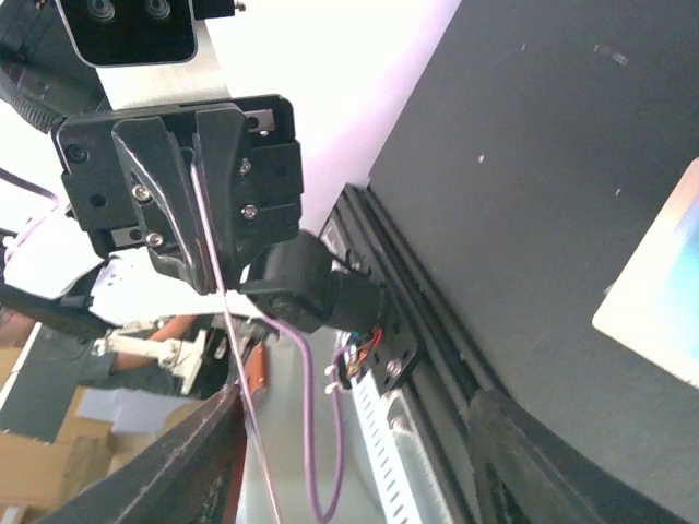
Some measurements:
I'd like the distance from the camera to pixel x=70, y=21. Measure in cm.
Answer:
14.4
How far back is pixel x=395, y=229 relative to pixel x=99, y=250, as seen by the camera (cm)?
Answer:
32.6
Measure the straight-line distance from pixel x=395, y=229 to pixel x=160, y=104. Measure in cm.
Answer:
37.7
What depth would a depth sensor at the camera report for pixel x=160, y=104 (cm)?
Answer:
17.2
How far from the camera would you say pixel x=613, y=407 is (cm)?
Answer:
22.6
